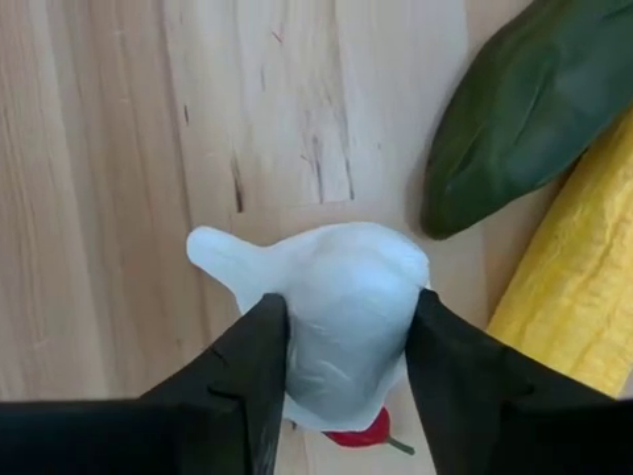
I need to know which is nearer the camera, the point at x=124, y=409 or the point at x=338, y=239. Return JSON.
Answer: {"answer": "point at x=124, y=409"}
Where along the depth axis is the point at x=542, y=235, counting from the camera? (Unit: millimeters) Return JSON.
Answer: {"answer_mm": 138}
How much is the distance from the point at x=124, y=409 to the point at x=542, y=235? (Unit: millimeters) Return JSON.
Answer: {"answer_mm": 137}
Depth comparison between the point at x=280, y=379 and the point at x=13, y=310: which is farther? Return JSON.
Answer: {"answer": "point at x=13, y=310"}
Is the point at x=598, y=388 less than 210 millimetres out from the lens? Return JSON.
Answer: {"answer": true}
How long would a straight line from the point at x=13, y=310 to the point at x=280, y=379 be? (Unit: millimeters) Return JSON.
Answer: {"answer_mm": 97}
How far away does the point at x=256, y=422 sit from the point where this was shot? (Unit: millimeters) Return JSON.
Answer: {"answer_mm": 66}
